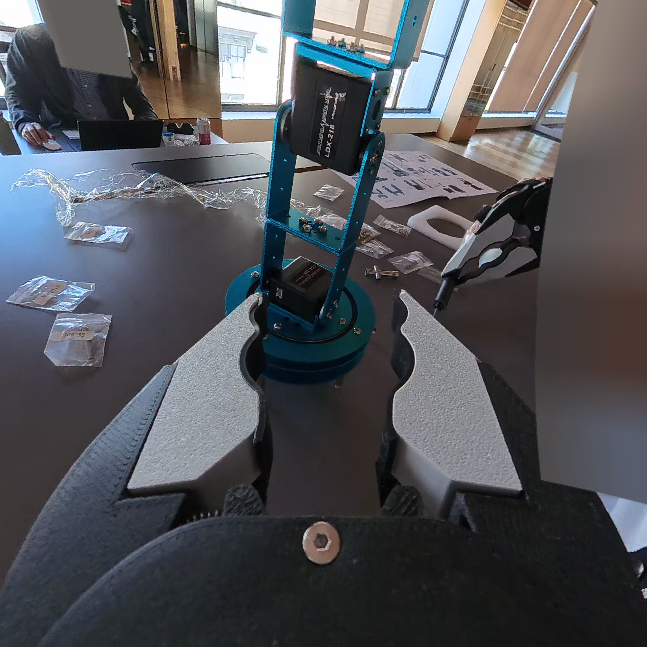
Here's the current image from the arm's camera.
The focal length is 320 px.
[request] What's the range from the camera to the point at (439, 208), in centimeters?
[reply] It's roughly 61.8 cm from the lens.
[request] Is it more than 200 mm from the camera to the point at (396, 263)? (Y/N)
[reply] Y
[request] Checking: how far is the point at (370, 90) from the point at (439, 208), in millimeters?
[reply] Around 538 mm, point to point.
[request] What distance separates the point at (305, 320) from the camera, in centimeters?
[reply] That's 23.7 cm.
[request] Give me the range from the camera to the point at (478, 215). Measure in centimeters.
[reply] I'd say 39.1 cm.
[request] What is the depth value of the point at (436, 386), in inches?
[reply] 3.3 in or so.
